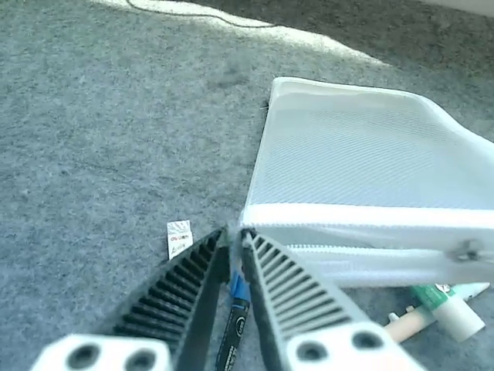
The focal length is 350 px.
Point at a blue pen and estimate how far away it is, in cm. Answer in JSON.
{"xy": [239, 290], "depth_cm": 22.6}
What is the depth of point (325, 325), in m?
0.08
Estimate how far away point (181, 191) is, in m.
0.25
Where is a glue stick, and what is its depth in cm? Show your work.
Position in the image: (451, 312)
Endpoints: (436, 318), (459, 296)
Size in the image = sqrt((459 - 436)**2 + (318 - 296)**2) = 32 px
Real size ~ 1.9 cm
Depth = focal length * real size / size in the image = 350 * 1.9 / 32 = 20.8 cm
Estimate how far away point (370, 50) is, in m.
0.34
